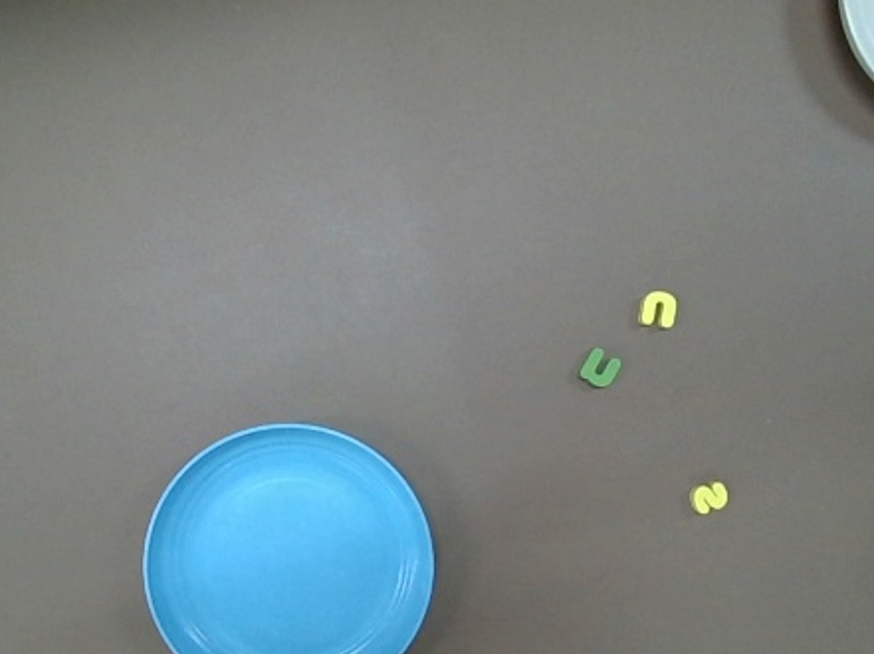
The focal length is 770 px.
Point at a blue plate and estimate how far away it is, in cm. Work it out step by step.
Position in the image: (286, 549)
Opposite edges: (145, 565), (433, 565)
Size in the image = 433 - 145 = 288 px
True size ~ 19.7 cm
Depth = focal length * true size / size in the image = 770 * 19.7 / 288 = 52.7 cm
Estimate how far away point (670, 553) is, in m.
0.557
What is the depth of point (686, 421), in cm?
55.1
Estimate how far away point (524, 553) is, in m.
0.554
